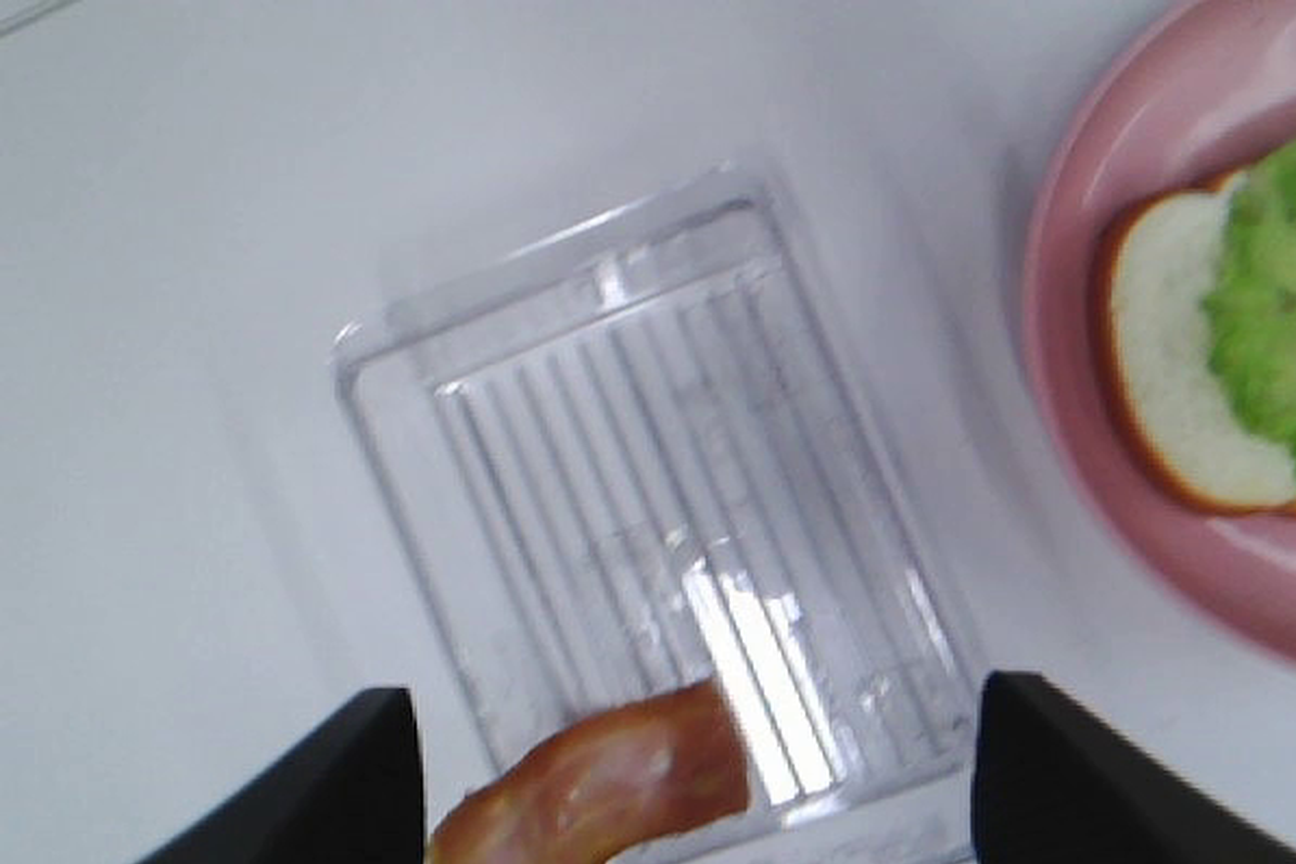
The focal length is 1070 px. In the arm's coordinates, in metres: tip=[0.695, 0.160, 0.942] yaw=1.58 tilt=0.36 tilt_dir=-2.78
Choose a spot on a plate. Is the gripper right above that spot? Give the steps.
Plate: pixel (1231, 77)
Where the gripper would land: (764, 558)
Gap right in the image ≈ 0.128 m
Gap up in the image ≈ 0.142 m
Image right, in the arm's axes = (cos(yaw), sin(yaw)) = (cos(1.58), sin(1.58)) = (-0.009, 1.000)
Image up, in the arm's axes = (-sin(yaw), cos(yaw)) = (-1.000, -0.009)
Move = gap right · image right + gap up · image up = 0.128 · (-0.009, 1.000) + 0.142 · (-1.000, -0.009) = (-0.143, 0.127) m
Goal = tip + move = (0.695, 0.160) + (-0.143, 0.127) = (0.552, 0.287) m
Length of the move = √((-0.143)² + 0.127²) = 0.191 m
Lined up (within 0.02 m)? 0.191 ≥ 0.02, so no
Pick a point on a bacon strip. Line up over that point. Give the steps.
Bacon strip: pixel (654, 769)
Where the gripper would land: (764, 558)
Gap right in the image ≈ -0.034 m
Gap up in the image ≈ -0.068 m
Image right, in the arm's axes = (cos(yaw), sin(yaw)) = (cos(1.58), sin(1.58)) = (-0.009, 1.000)
Image up, in the arm's axes = (-sin(yaw), cos(yaw)) = (-1.000, -0.009)
Move = gap right · image right + gap up · image up = -0.034 · (-0.009, 1.000) + (-0.068) · (-1.000, -0.009) = (0.068, -0.033) m
Goal = tip + move = (0.695, 0.160) + (0.068, -0.033) = (0.763, 0.127) m
Length of the move = √(0.068² + (-0.033)²) = 0.076 m
Lined up already (within 0.02 m)? 0.076 ≥ 0.02, so no
